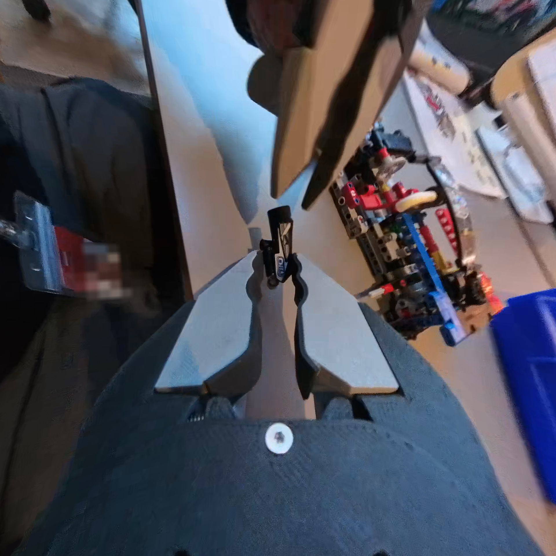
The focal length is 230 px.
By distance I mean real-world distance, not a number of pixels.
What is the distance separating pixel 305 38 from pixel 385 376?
0.13 m

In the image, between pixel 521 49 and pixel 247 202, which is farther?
pixel 521 49

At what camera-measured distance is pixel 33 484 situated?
0.16 meters

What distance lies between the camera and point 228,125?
19.5 cm

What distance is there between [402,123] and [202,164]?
0.33m

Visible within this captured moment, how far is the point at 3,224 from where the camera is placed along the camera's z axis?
0.12 meters

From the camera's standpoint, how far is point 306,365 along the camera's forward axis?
7.1 centimetres

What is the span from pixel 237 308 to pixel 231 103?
0.658 feet

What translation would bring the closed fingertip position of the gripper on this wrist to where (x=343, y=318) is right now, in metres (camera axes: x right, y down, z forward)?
(0.025, 0.029, -0.066)

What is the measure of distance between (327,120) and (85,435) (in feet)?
0.59

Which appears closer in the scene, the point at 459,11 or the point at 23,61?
the point at 459,11

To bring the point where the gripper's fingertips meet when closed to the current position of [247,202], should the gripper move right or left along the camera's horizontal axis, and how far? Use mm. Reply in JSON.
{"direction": "left", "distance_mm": 23}

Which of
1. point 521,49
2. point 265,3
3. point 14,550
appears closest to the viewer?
point 265,3

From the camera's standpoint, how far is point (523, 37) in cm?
43.3

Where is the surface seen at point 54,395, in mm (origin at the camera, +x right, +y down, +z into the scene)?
(-167, 88, 174)

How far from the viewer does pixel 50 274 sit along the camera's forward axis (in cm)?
13.2

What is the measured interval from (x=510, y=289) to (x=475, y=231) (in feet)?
0.30

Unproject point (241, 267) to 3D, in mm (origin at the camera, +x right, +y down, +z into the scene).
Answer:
(-18, -5, 116)

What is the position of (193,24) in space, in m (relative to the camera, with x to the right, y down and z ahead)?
(-0.077, -0.231, 0.212)

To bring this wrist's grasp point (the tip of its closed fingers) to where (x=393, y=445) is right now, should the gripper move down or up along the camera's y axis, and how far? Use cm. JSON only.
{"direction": "down", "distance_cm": 4.9}

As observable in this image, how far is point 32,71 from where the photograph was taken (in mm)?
813

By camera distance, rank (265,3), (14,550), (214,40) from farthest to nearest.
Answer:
(214,40)
(14,550)
(265,3)

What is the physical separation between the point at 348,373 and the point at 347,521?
0.106ft

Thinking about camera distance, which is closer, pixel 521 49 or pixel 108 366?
pixel 108 366

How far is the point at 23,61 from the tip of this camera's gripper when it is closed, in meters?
1.32

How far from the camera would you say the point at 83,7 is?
970 mm

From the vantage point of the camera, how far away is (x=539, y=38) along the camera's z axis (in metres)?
0.41
